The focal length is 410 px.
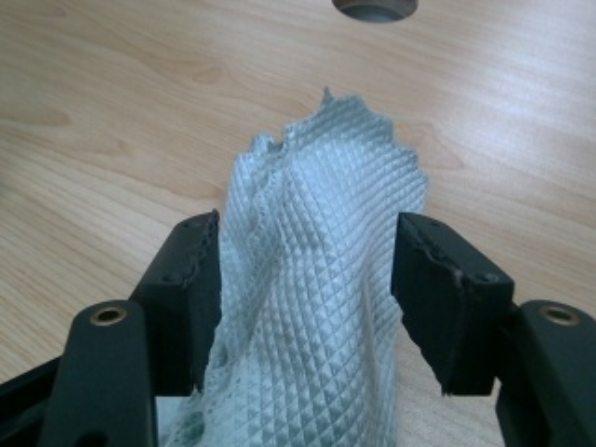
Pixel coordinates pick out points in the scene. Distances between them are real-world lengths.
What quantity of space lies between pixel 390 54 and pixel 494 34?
0.060 meters

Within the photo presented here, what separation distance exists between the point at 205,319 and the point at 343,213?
4.5 cm

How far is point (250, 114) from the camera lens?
0.597 ft

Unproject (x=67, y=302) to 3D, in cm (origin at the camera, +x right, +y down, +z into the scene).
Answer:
(-7.8, 2.7, 13.2)

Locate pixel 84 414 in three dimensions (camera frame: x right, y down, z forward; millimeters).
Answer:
(-26, 23, 47)

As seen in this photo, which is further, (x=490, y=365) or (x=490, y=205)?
(x=490, y=205)

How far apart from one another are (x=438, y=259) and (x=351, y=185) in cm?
4.2

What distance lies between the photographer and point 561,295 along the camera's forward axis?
139mm

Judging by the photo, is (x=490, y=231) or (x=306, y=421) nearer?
(x=306, y=421)

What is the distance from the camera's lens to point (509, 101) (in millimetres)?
191

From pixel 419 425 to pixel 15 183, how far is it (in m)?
0.172

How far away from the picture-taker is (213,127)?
177mm

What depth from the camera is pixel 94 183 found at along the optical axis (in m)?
0.159

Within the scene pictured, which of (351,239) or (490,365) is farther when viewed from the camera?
(351,239)

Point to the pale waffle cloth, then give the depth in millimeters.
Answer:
(319, 270), 95 millimeters

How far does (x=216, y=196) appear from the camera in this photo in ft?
0.516

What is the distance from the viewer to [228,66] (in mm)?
201

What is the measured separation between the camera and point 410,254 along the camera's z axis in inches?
3.39
